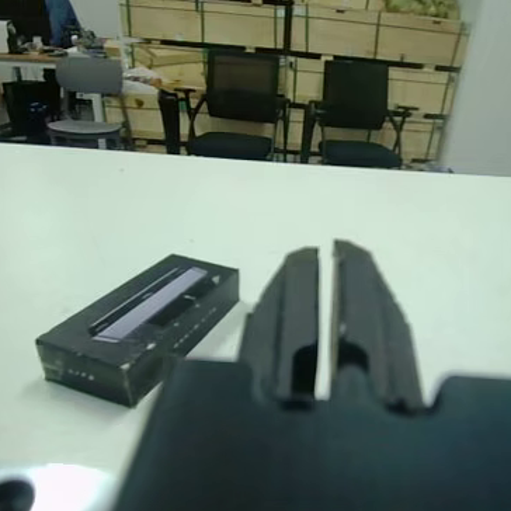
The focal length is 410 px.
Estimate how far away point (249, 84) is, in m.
1.962
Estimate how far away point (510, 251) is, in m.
0.408
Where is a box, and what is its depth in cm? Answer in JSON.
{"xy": [114, 348], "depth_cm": 19.9}
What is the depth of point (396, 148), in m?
2.180
